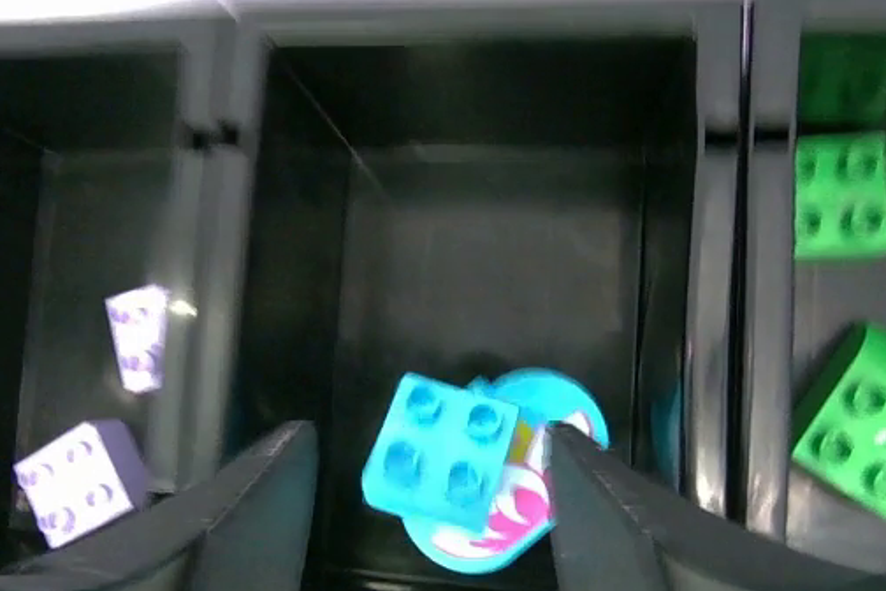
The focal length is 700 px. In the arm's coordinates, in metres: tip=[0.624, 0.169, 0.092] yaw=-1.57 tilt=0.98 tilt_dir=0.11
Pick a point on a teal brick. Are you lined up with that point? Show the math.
Teal brick: pixel (442, 458)
Going straight down, the gripper lands at: (445, 435)
Error right in the picture ~ -0.001 m
Error up in the picture ~ -0.005 m
Picture right, in the arm's axes = (cos(yaw), sin(yaw)) = (cos(-1.57), sin(-1.57)) = (0.001, -1.000)
Picture up, in the arm's axes = (-sin(yaw), cos(yaw)) = (1.000, 0.001)
Move = error right * picture right + error up * picture up = -0.001 * (0.001, -1.000) + (-0.005) * (1.000, 0.001) = (-0.005, 0.001) m
Goal = tip + move = (0.624, 0.169) + (-0.005, 0.001) = (0.619, 0.170) m
Distance to move = sqrt((-0.005)**2 + 0.001**2) = 0.005 m
Lined up (within 0.02 m)? 0.005 < 0.02, so yes
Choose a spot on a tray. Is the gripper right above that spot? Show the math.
Tray: pixel (719, 273)
Going straight down, the gripper lands at: (445, 435)
Error right in the picture ~ 0.062 m
Error up in the picture ~ 0.034 m
Picture right, in the arm's axes = (cos(yaw), sin(yaw)) = (cos(-1.57), sin(-1.57)) = (0.001, -1.000)
Picture up, in the arm's axes = (-sin(yaw), cos(yaw)) = (1.000, 0.001)
Move = error right * picture right + error up * picture up = 0.062 * (0.001, -1.000) + 0.034 * (1.000, 0.001) = (0.034, -0.062) m
Goal = tip + move = (0.624, 0.169) + (0.034, -0.062) = (0.658, 0.107) m
Distance to move = sqrt(0.034**2 + (-0.062)**2) = 0.071 m
Lined up (within 0.02 m)? 0.071 >= 0.02, so no
